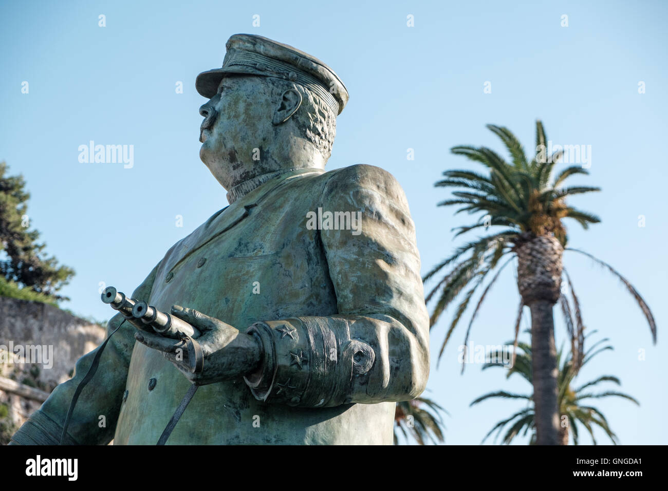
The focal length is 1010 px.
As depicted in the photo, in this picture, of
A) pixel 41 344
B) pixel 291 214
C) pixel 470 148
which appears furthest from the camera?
pixel 41 344

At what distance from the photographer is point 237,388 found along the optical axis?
405cm

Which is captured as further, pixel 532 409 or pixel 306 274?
pixel 532 409

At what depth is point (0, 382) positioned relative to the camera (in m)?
26.3

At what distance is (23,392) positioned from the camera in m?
26.8

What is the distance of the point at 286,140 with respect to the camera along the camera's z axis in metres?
5.11

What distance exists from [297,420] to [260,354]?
0.42 meters

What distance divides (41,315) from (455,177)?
11818 mm

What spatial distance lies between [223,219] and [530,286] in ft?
51.3

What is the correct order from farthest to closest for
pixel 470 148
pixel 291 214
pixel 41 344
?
pixel 41 344
pixel 470 148
pixel 291 214

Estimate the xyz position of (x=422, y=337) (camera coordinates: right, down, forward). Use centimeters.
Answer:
(35, 37, 404)

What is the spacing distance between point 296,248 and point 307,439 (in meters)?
0.87

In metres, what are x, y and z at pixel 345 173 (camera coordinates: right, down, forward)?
(0.05, -0.32, 4.51)

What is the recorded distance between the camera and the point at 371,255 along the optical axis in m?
4.17

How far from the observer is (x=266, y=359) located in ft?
12.1

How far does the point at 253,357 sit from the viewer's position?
370 cm

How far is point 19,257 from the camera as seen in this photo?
1421 inches

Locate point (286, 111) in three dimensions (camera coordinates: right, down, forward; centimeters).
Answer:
(-24, -68, 511)

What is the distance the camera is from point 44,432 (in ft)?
16.1

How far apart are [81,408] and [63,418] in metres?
0.10

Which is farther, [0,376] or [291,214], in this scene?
[0,376]

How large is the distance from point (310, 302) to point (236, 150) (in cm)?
118

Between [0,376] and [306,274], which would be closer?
[306,274]
